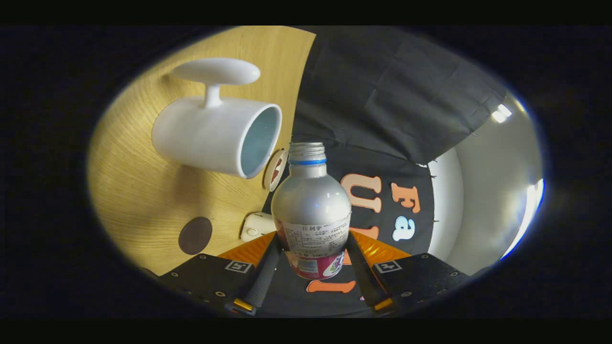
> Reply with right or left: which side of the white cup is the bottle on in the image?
right
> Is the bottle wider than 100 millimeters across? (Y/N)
N
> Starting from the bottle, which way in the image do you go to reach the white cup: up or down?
up
